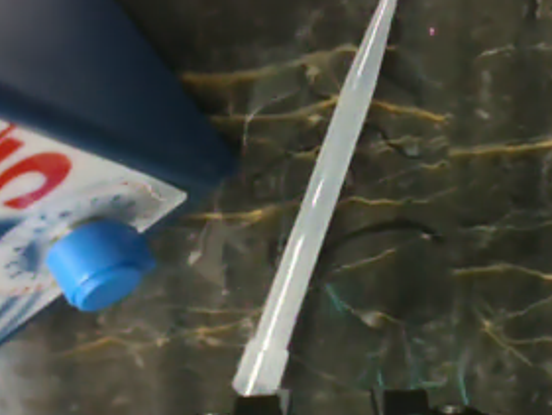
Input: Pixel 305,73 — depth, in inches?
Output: Somewhere near 11.4 inches.
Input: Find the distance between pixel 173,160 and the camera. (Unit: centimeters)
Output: Around 23.4 centimeters.
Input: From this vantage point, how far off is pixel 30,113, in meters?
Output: Somewhere near 0.177 meters.
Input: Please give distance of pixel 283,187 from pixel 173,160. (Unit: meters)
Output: The distance is about 0.070 meters.
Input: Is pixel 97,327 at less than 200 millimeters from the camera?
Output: No
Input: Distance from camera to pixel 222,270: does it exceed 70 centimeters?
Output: No
